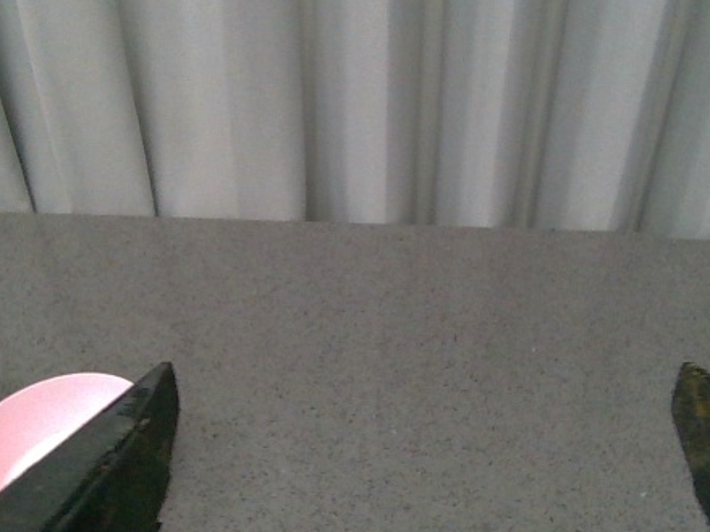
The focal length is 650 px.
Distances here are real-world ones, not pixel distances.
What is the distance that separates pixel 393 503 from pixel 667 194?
1.705 ft

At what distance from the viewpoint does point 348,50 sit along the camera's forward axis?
648mm

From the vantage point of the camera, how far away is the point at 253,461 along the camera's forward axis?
457mm

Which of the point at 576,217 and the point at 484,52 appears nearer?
the point at 484,52

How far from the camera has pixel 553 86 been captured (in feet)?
2.249

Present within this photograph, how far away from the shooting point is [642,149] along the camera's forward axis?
701 mm

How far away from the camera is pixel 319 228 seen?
0.732 m

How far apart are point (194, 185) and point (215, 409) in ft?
1.046

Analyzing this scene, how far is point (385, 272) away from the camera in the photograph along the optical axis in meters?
0.658

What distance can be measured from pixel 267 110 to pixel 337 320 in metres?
0.240

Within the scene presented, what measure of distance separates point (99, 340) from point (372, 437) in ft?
0.859

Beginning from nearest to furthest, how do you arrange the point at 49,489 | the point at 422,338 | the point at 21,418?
the point at 49,489 → the point at 21,418 → the point at 422,338

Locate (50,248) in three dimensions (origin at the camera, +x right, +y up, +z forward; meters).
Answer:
(-0.329, 0.020, 0.697)

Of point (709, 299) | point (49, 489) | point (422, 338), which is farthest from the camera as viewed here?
point (709, 299)

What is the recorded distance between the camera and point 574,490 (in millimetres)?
436

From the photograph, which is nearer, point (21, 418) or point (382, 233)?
point (21, 418)

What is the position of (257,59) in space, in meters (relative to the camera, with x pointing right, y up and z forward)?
(-0.097, 0.208, 0.638)

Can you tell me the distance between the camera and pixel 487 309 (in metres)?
0.605

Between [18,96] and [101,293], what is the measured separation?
24.8cm

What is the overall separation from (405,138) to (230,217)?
0.223 m

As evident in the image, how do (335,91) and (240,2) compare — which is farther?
(335,91)

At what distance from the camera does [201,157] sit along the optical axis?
27.92 inches

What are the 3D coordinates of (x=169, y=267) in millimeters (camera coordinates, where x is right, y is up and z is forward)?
(-191, -1, 666)
